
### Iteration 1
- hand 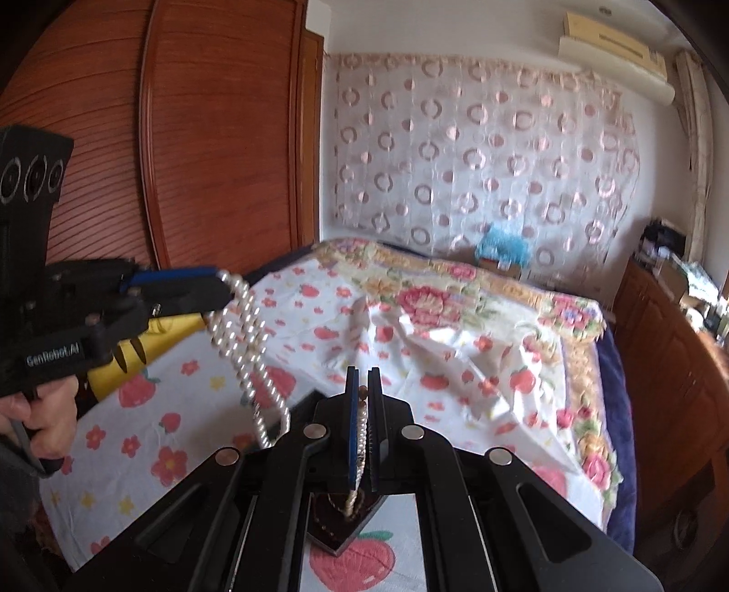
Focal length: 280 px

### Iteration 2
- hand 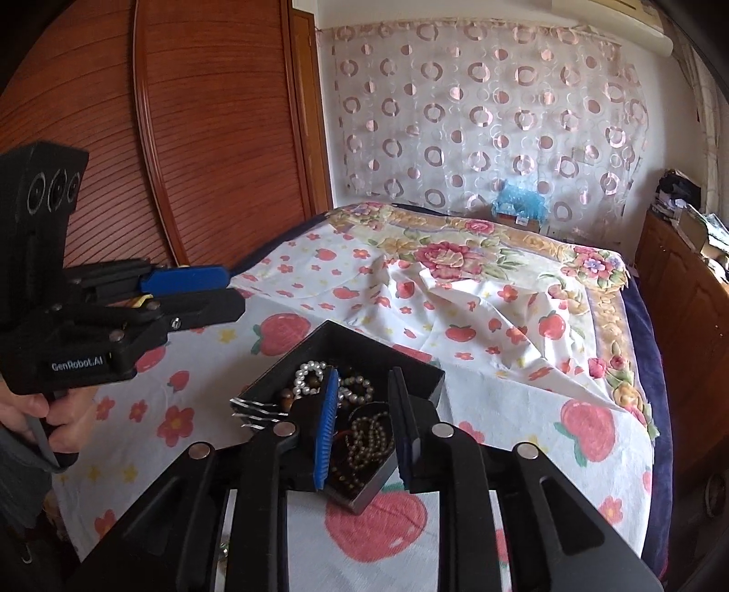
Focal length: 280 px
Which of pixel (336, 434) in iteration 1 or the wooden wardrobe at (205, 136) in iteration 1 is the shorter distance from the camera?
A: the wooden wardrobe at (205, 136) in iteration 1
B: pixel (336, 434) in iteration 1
B
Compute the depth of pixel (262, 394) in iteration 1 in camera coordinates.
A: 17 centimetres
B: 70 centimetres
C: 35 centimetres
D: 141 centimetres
C

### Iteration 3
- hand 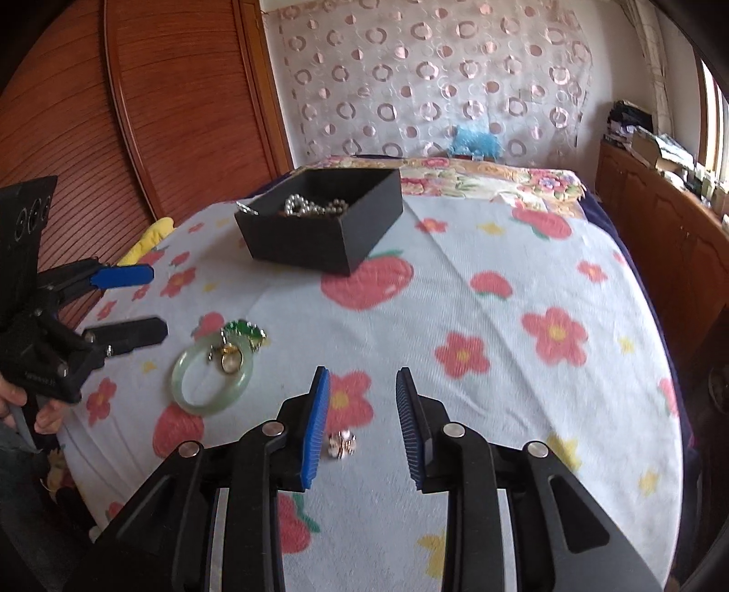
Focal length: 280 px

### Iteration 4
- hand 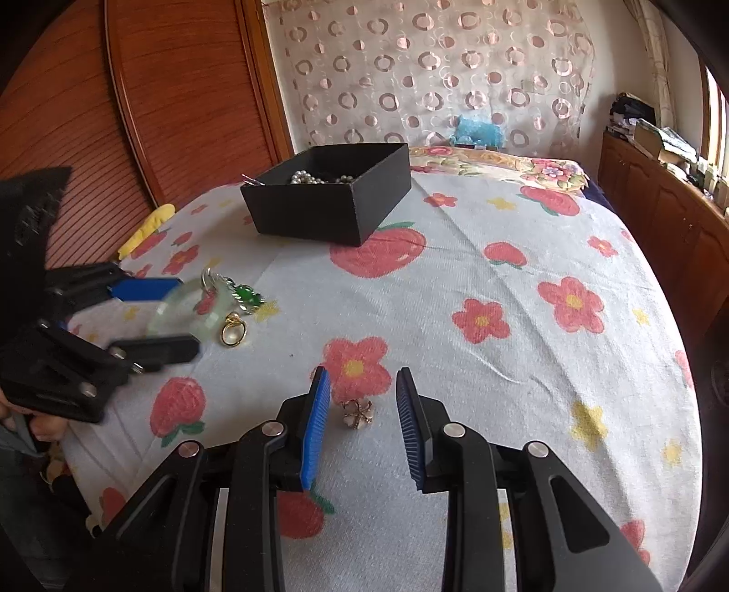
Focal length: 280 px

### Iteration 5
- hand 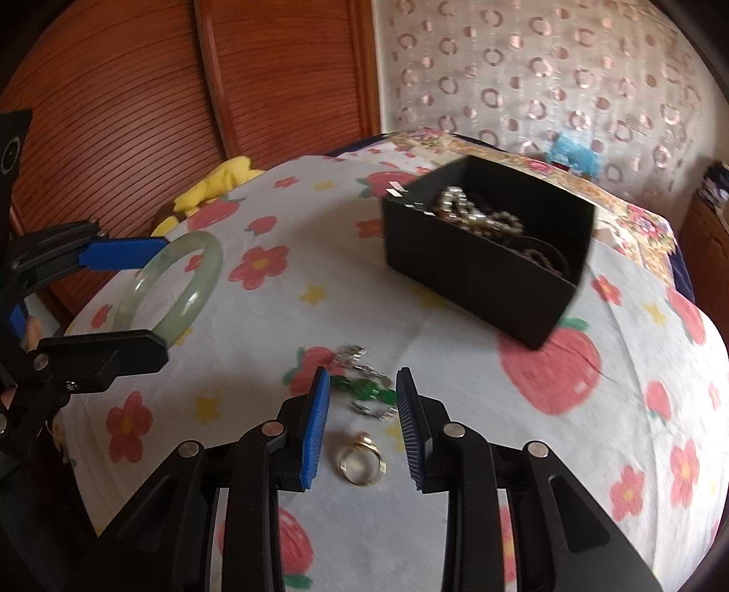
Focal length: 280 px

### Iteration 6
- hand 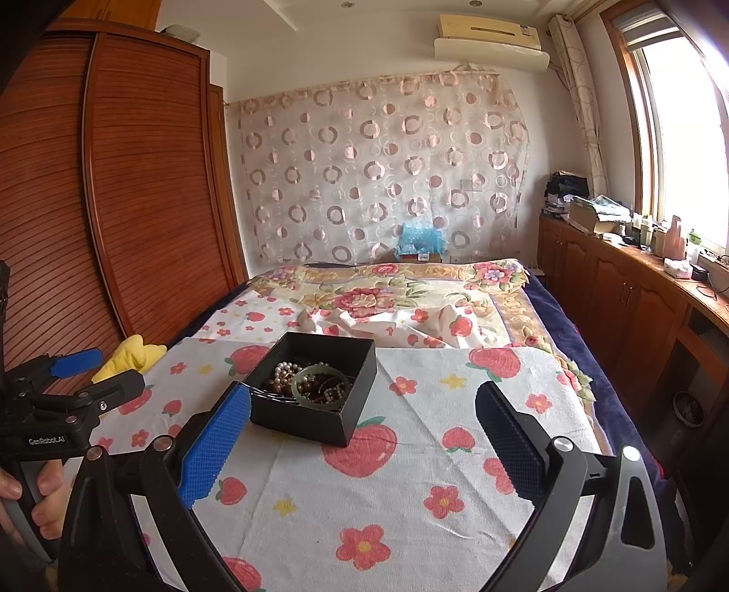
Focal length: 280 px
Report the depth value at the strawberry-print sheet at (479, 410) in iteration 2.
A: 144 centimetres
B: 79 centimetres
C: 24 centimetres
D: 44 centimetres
C
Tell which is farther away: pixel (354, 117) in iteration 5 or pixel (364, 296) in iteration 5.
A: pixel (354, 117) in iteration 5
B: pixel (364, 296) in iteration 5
A
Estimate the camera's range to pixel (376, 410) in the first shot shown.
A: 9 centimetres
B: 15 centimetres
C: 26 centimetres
A
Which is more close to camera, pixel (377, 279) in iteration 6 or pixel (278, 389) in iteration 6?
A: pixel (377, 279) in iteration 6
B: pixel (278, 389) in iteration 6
B
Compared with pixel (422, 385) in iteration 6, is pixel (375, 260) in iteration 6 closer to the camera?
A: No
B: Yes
A
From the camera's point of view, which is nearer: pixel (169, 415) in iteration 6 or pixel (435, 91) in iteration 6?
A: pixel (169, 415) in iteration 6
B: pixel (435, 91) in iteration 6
A
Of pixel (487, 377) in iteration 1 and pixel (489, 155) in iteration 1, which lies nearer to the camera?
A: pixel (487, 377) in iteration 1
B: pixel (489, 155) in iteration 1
A
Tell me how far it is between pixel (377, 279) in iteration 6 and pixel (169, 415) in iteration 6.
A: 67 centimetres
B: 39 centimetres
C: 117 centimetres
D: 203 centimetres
C
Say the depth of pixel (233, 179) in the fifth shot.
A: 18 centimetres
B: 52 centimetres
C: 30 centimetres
B
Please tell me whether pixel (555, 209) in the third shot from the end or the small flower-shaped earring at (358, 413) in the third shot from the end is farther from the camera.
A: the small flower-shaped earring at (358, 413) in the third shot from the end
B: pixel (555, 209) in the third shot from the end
B
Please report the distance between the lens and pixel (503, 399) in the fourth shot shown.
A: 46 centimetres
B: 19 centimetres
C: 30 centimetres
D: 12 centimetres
D
